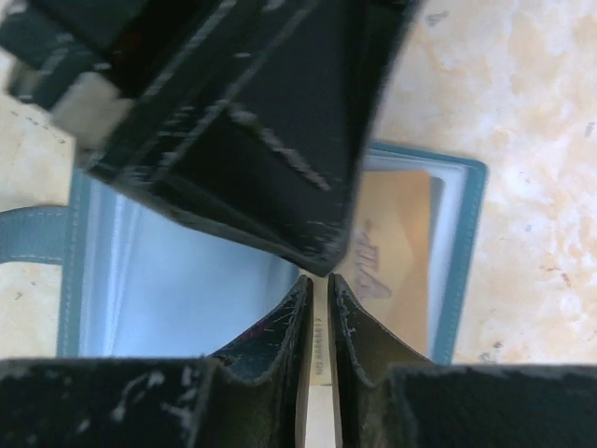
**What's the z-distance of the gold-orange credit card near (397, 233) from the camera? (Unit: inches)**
6.3 in.

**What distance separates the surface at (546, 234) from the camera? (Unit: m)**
0.182 m.

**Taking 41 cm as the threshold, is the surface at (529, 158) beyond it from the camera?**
No.

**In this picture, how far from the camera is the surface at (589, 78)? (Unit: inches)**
6.9 in.

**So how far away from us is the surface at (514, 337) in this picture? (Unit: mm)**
186 mm.

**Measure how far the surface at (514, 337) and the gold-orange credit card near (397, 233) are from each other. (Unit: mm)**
87 mm.

